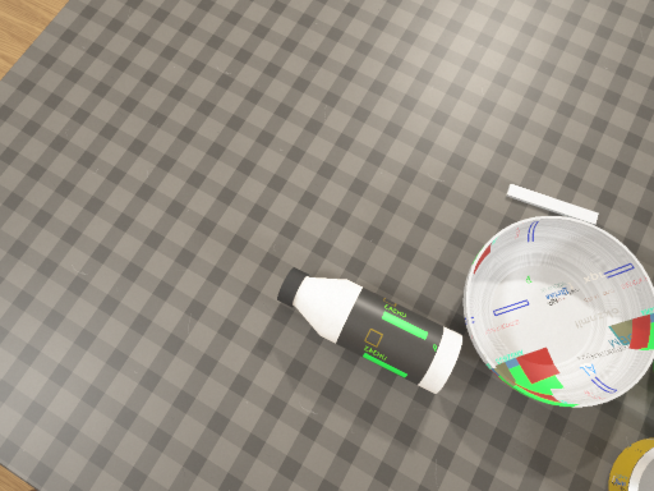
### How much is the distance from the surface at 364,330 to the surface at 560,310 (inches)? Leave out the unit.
7

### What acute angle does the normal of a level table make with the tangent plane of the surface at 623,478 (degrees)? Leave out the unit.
1

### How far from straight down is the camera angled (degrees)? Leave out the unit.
16

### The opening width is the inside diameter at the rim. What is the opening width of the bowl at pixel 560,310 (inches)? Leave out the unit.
6

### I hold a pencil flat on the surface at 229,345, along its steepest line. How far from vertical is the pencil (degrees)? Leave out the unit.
90

